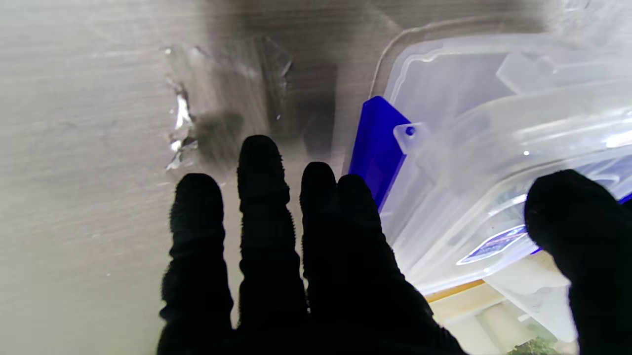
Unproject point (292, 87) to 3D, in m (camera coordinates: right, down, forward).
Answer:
(-0.013, -0.039, 0.121)

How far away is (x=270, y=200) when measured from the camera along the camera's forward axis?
0.336ft

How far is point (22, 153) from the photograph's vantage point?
0.327 ft

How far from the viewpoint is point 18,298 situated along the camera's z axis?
0.575 feet

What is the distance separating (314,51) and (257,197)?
64 millimetres

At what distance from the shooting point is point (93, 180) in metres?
0.123

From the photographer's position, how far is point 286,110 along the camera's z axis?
130 mm

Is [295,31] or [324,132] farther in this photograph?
[324,132]

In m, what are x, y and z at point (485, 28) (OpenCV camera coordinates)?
(0.080, -0.072, 0.131)

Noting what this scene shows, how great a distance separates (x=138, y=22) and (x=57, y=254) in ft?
0.504

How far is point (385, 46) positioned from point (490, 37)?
6.1 centimetres

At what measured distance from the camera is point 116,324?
0.875 feet

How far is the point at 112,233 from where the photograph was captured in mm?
157

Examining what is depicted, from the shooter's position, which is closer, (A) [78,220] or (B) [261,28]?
(B) [261,28]

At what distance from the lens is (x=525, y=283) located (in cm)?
51.9

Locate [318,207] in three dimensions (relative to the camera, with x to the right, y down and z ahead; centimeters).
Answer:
(-0.1, 1.3, 10.7)

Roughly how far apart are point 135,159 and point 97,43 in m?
0.054

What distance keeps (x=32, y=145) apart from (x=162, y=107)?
4.8 cm

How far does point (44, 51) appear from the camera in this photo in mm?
78

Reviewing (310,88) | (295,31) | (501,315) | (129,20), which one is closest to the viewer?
(129,20)

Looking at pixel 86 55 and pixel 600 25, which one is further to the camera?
pixel 600 25

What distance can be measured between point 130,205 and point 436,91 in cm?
17.6

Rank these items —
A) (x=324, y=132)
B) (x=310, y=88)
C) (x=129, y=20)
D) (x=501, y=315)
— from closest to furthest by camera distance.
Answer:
(x=129, y=20), (x=310, y=88), (x=324, y=132), (x=501, y=315)
